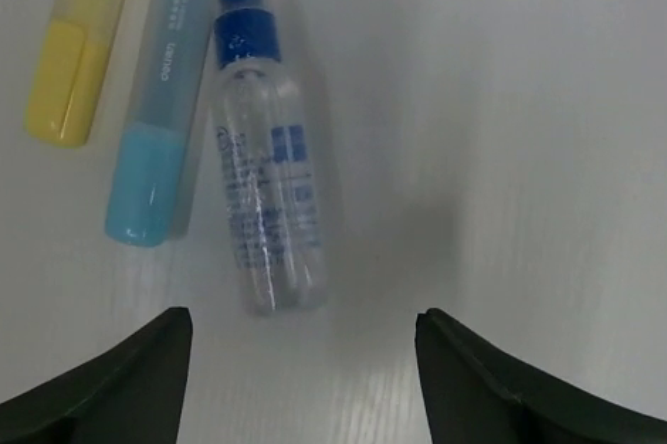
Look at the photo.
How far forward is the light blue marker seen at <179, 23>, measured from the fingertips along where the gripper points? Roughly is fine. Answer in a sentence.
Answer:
The fingertips would draw even with the light blue marker seen at <179, 23> after a forward move of 11 cm.
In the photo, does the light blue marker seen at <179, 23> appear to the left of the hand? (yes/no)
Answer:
Yes
